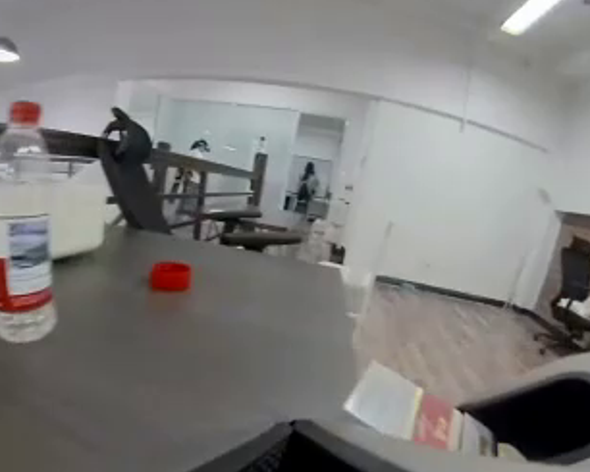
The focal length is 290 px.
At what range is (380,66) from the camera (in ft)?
9.458

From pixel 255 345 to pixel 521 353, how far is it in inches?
109.47

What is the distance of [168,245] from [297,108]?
444.1 cm

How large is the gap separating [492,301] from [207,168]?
3593 millimetres

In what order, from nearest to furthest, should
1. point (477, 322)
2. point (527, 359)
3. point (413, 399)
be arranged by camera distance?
1. point (413, 399)
2. point (527, 359)
3. point (477, 322)

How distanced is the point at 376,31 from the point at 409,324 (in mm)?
2966

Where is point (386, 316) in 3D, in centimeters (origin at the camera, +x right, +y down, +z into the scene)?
(78.2, 67.3, 235.8)

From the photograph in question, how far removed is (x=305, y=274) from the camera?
63.2 cm

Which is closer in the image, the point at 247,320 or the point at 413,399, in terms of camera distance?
the point at 413,399

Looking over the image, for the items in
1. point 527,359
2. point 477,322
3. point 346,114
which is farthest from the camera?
point 346,114

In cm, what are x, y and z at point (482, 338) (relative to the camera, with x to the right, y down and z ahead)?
(166.4, 85.4, 222.9)

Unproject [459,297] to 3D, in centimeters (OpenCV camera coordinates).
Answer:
(204.9, 72.0, 331.9)

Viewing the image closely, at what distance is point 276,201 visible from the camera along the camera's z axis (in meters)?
4.786

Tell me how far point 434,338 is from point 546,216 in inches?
97.24

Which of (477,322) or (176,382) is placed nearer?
(176,382)

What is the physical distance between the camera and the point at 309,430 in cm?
8.9

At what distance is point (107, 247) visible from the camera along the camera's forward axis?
0.560m

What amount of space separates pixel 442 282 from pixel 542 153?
2047 mm

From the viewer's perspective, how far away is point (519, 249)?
3132mm

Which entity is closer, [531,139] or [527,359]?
[527,359]

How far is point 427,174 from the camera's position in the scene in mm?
3174

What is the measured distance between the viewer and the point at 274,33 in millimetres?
2867

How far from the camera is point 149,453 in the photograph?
0.477 feet
